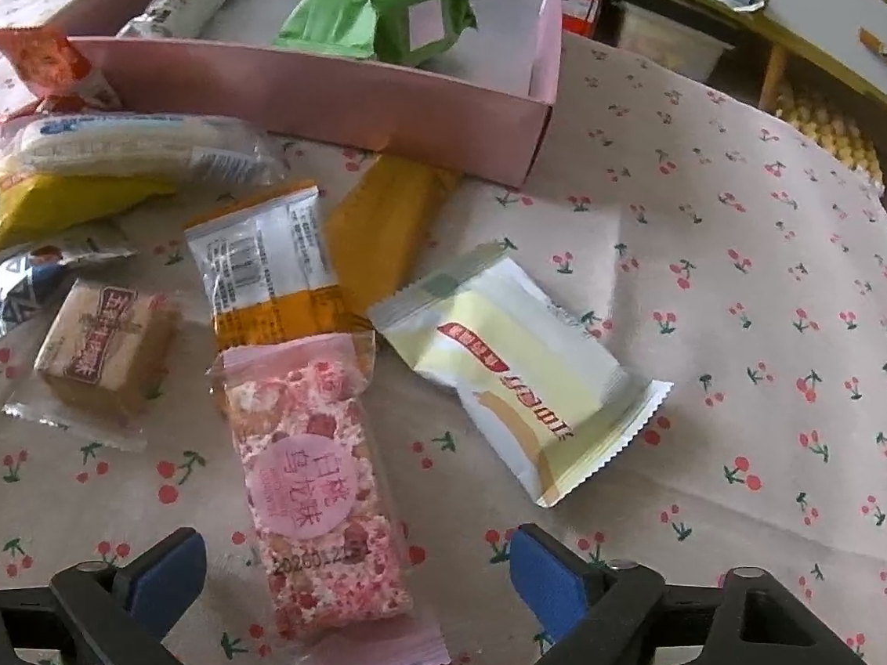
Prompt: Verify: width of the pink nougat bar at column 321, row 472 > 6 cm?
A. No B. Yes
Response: A. No

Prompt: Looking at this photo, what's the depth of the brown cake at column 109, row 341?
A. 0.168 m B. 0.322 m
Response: A. 0.168 m

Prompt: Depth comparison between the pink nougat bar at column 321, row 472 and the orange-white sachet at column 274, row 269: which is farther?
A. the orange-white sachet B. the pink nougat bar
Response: A. the orange-white sachet

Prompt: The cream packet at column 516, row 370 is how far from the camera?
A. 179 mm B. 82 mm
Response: A. 179 mm

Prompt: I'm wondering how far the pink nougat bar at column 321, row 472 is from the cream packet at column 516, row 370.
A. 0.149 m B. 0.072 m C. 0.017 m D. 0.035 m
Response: B. 0.072 m

